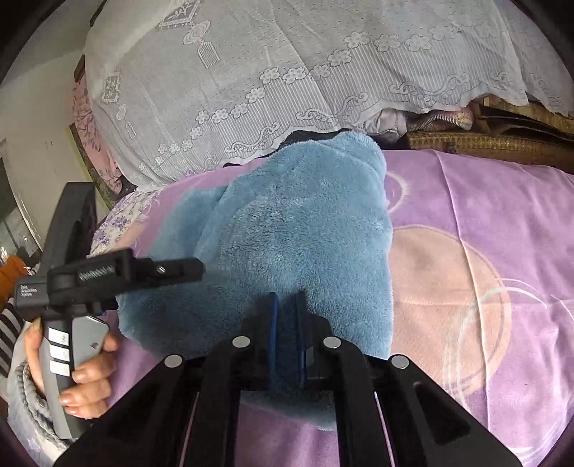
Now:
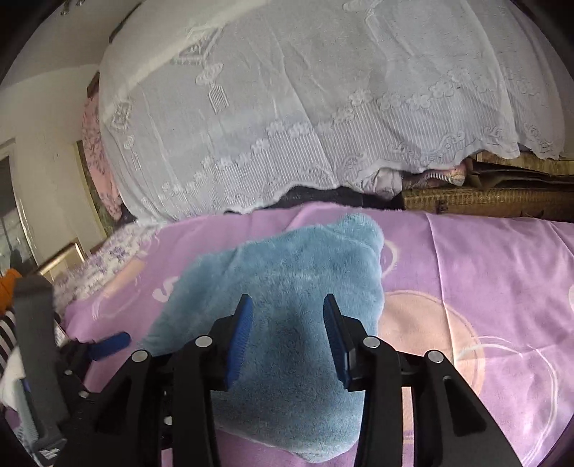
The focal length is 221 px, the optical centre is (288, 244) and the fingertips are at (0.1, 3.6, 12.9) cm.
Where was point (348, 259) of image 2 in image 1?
[349, 178]
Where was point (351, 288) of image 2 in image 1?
[354, 212]
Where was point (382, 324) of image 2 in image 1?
[395, 260]
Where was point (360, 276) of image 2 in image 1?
[363, 199]
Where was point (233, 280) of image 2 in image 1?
[222, 217]
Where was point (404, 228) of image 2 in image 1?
[412, 162]
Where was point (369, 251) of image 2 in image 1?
[373, 174]
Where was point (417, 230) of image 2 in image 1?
[426, 164]
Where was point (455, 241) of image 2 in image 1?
[468, 176]
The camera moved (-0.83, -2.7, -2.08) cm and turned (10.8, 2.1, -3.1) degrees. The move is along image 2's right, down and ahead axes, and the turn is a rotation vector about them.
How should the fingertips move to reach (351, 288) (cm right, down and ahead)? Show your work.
Match in image 1: (354, 212)
Lens distortion: small
With the camera's turn undone = (354, 212) rotated by (-10.8, -2.1, 3.1) degrees = (345, 257)
Disparity in y = 257 - 288 = -31 px
Pixels from centre = 257 - 244 = 13 px
Depth = (focal length * move down - pixels from centre * move ahead) / disparity = (221 * (-2.7) - 13 * (-2.08)) / (-31) = (-596.7 - (-27.04)) / (-31) = -569.66 / (-31) = 18.4 cm
Right of the camera ≈ 5.4 cm
Down from the camera ≈ 3.8 cm
From the fingertips = (right, down, depth) - fingertips = (5.4, 3.8, 18.4) - (0.1, 3.6, 12.9) = (5.3, 0.2, 5.5) cm
Would closing now pinch that exact spot? no
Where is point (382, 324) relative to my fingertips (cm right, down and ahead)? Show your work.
Match in image 1: (395, 260)
Lens distortion: too large to triangulate
Depth ≈ 19.5 cm
Right of the camera ≈ 9.3 cm
Down from the camera ≈ 8.0 cm
From the fingertips = (right, down, depth) - fingertips = (9.3, 8.0, 19.5) - (0.1, 3.6, 12.9) = (9.2, 4.4, 6.6) cm
Would closing now pinch that exact spot? no
